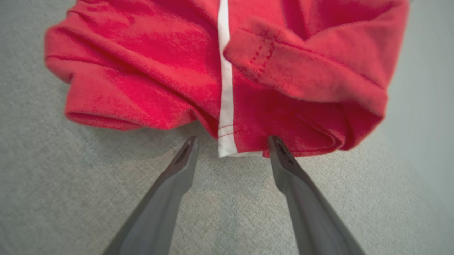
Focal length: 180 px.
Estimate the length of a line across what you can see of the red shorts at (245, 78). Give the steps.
Physical size ≈ 14.4 cm
Opposite edges: (60, 78), (391, 78)
Apparent size = 391 - 60 = 331 px
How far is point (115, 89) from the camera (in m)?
0.09
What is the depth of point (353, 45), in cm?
6.1
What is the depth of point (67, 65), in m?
0.08
